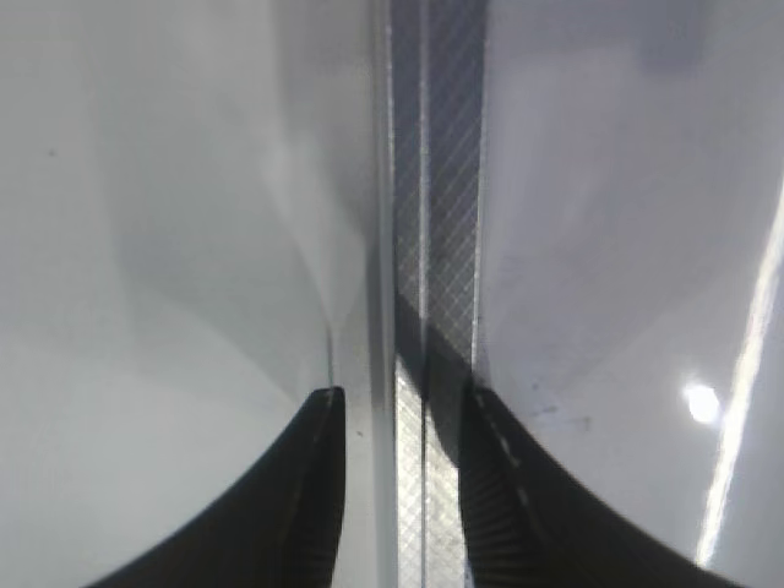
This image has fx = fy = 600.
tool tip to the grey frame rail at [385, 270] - 4 cm
